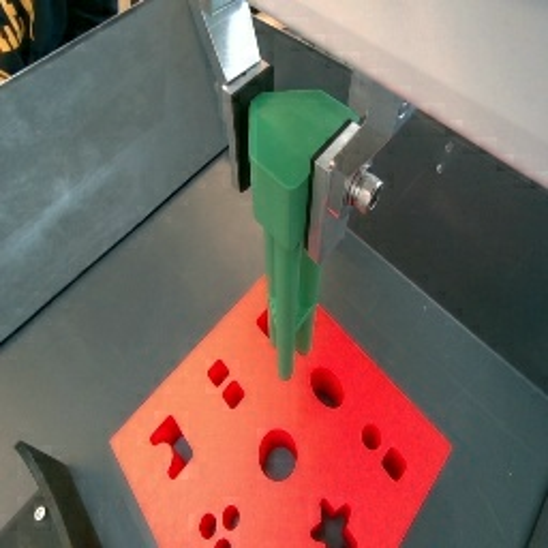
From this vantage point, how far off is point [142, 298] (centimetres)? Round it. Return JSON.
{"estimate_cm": 45}
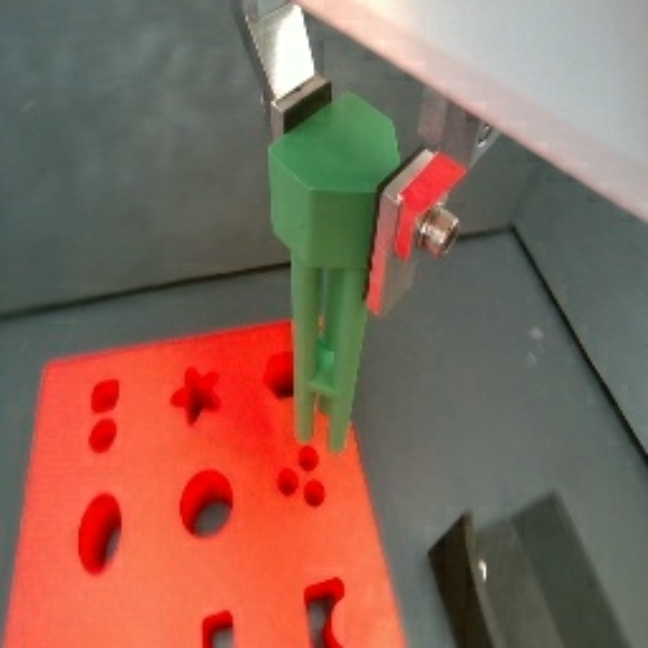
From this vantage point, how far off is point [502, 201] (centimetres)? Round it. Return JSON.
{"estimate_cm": 49}
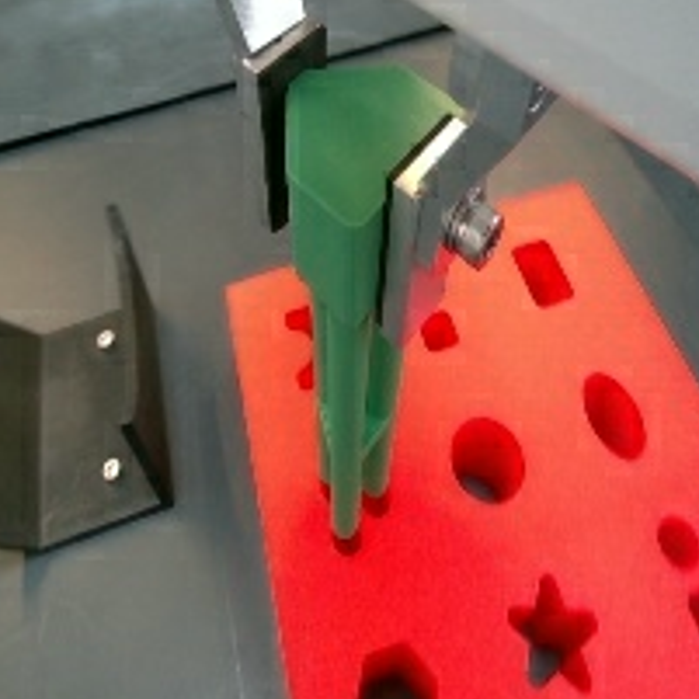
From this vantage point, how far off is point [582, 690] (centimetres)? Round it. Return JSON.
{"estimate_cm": 23}
